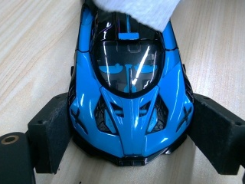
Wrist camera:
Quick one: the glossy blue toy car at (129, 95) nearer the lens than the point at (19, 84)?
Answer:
yes
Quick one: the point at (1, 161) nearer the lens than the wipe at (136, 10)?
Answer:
yes
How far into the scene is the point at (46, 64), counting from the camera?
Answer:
about 12.4 centimetres
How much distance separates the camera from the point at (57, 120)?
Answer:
about 7.0 centimetres
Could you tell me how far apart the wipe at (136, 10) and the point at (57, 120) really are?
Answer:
about 6.7 centimetres
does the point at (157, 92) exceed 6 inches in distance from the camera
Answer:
no
